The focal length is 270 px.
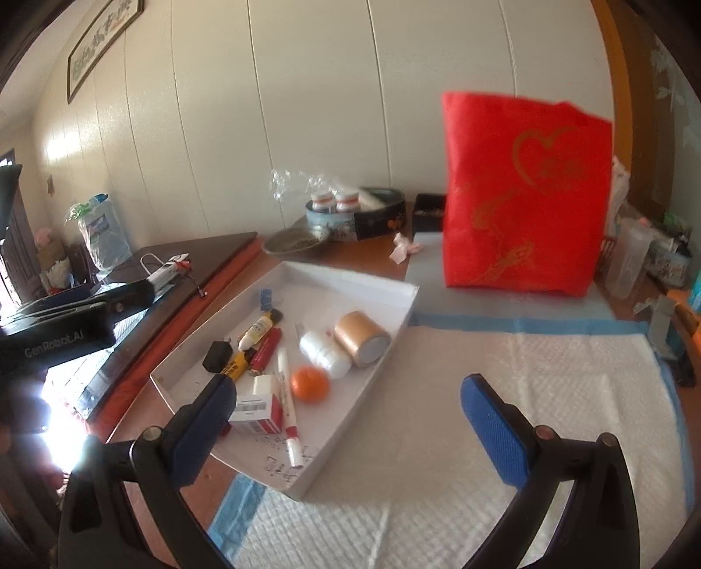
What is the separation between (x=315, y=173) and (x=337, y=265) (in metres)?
0.446

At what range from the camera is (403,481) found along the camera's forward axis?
0.196 m

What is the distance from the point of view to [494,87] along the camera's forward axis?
0.499 metres

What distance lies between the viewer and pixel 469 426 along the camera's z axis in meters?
0.229

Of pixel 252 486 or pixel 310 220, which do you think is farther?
pixel 310 220

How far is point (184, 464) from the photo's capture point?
2.46 inches

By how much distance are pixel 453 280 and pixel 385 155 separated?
501 millimetres

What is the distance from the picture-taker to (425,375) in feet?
0.957

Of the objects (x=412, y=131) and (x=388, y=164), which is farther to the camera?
(x=388, y=164)

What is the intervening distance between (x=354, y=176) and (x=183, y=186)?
29.72 inches

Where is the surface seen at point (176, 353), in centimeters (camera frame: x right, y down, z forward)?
(-23.7, 8.0, 31.3)

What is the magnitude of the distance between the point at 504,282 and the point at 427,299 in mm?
125

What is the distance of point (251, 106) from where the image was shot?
69.7 centimetres

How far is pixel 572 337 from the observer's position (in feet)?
0.934

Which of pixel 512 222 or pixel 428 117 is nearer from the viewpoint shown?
pixel 512 222

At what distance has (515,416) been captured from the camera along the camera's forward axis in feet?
0.244

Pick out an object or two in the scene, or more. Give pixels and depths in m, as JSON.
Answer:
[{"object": "red gift bag", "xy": [525, 192], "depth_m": 0.279}]

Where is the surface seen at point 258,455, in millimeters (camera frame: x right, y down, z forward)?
(-91, 162, 228)
